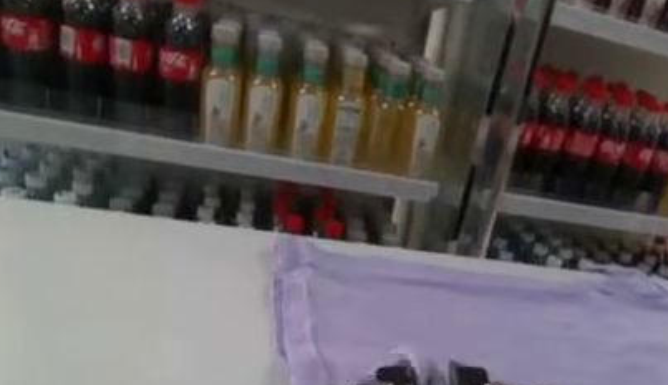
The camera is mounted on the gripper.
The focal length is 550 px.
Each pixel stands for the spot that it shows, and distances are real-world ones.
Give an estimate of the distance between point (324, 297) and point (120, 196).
31.9 in

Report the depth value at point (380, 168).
40.2 in

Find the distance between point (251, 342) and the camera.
12.4 in

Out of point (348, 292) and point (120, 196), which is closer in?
Point (348, 292)

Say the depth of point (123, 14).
34.9 in

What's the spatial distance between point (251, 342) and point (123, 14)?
28.4 in

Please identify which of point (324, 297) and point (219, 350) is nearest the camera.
Point (219, 350)

